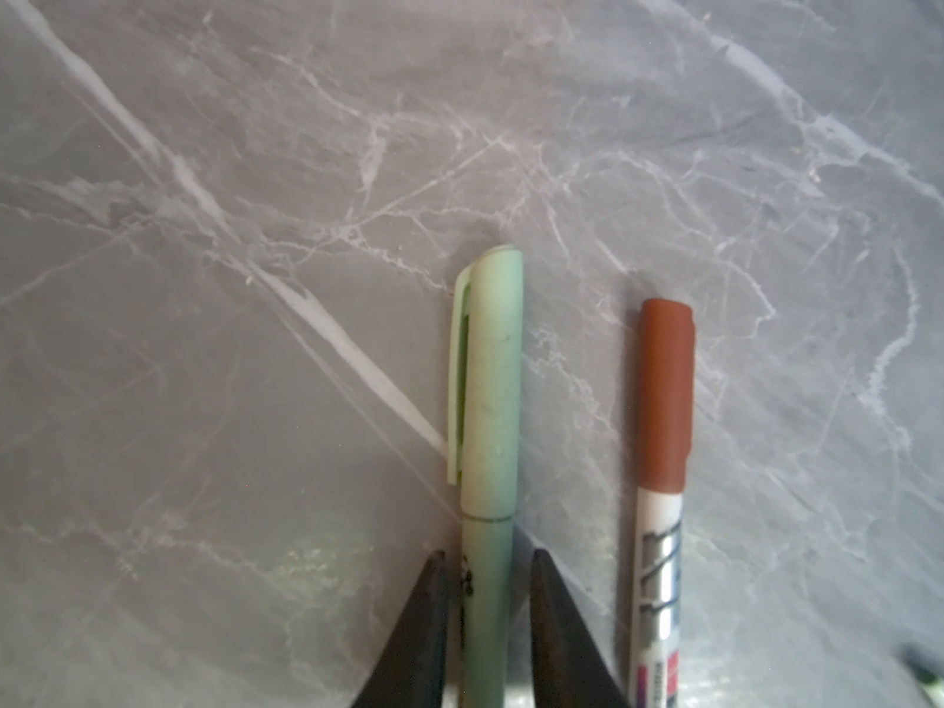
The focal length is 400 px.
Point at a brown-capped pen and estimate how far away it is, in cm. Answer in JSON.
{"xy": [664, 399], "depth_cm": 9.2}
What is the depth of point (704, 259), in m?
0.104
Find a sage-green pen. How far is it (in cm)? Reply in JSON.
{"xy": [484, 613], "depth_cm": 8.6}
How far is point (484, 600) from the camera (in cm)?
8.6
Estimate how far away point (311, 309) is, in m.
0.101
